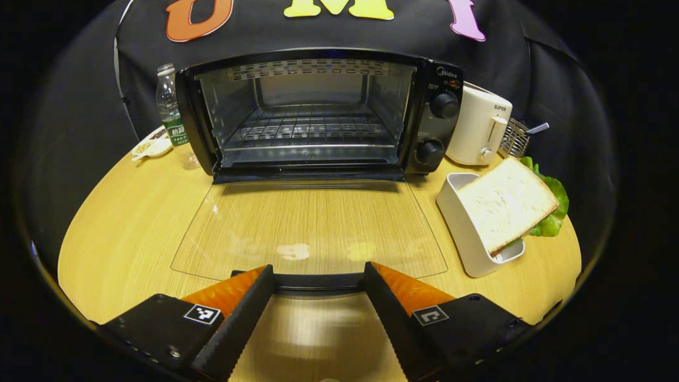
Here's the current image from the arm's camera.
The electric oven at <325, 115> sits 14 inches from the camera.
The z-distance from the camera to the point at <372, 331> is 5 inches.
Measured from the camera, the closer of the point at <365, 321> and the point at <396, 329> is the point at <396, 329>.
The electric oven at <325, 115> and the point at <447, 88> are 9 inches apart.
